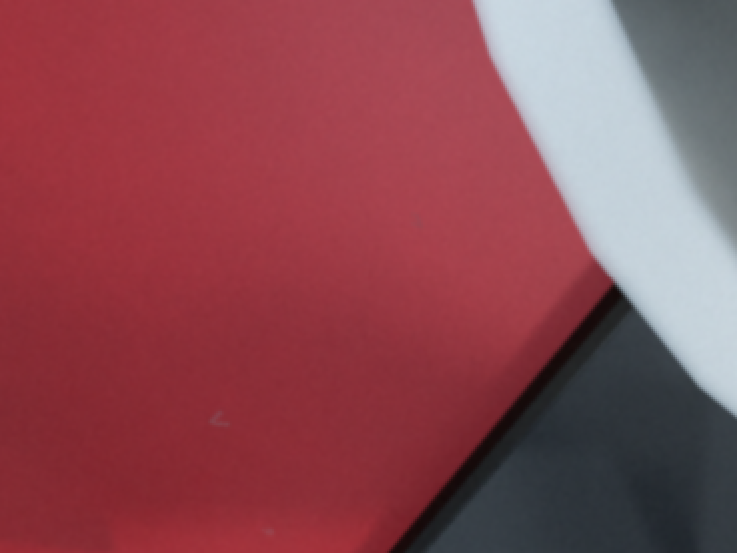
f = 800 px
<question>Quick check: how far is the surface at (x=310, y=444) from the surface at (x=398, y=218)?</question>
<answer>42 mm</answer>
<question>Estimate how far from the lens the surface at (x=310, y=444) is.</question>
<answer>132 mm</answer>
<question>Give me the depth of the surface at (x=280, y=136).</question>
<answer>110 mm</answer>
